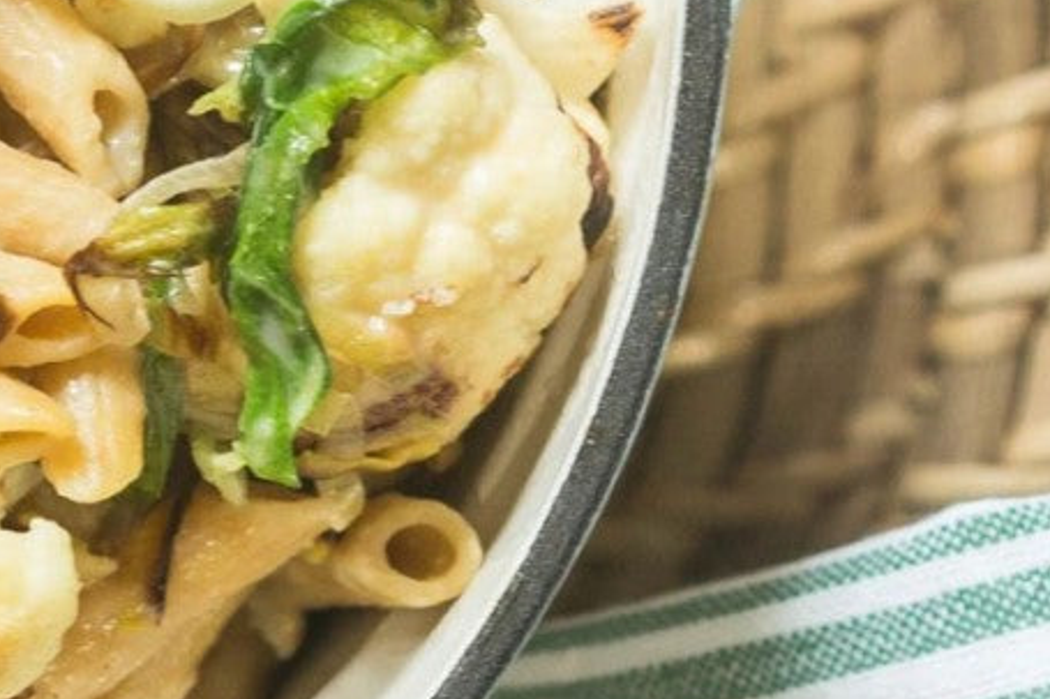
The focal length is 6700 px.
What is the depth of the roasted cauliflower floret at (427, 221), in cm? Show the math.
Opposite edges: (559, 101), (303, 468)
Actual size ≈ 4.1 cm
Apparent size = √((559 - 303)² + (468 - 101)²) = 447 px
Depth = focal length · actual size / apparent size = 6700 · 4.1 / 447 = 61.5 cm
